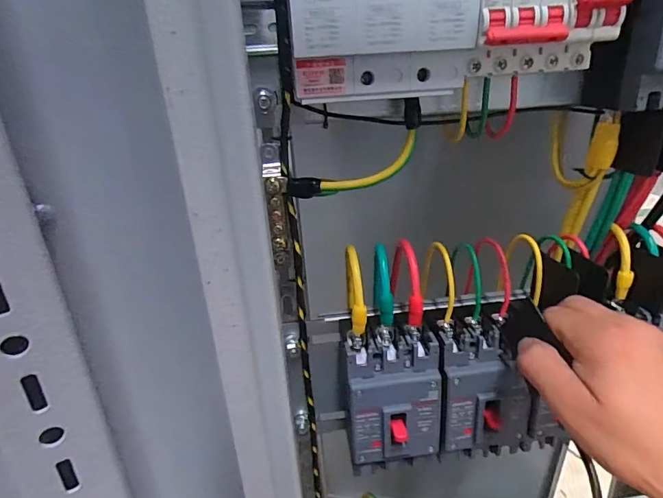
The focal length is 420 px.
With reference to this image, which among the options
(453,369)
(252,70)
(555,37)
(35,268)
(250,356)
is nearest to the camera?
(35,268)

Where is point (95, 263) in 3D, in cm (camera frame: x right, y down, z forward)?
(-6.4, 0.4, 11.6)

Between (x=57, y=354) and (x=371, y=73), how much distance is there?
0.239 metres

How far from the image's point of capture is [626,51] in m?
0.293

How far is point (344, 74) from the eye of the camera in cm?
26.6

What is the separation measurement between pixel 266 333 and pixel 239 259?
3.3cm

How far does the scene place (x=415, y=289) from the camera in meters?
0.356

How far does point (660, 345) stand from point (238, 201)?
0.274 meters

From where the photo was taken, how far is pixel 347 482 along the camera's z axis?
944 millimetres

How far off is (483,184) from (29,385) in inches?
20.83

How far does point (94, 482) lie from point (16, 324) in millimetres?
49

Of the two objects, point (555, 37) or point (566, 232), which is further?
point (566, 232)

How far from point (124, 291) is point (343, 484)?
96.9 centimetres

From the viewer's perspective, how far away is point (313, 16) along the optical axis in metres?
0.239

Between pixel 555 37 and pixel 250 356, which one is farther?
pixel 555 37

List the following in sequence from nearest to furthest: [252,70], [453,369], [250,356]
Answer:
[250,356] → [252,70] → [453,369]

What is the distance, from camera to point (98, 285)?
0.115 meters

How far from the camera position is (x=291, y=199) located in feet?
1.118

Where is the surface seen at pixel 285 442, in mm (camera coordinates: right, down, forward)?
(-17, 72, 159)

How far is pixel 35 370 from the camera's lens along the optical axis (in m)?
0.095

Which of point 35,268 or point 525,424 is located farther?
point 525,424

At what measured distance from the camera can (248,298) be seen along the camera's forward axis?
0.406ft

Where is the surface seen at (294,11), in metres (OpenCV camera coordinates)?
(-0.021, -0.133, 0.238)
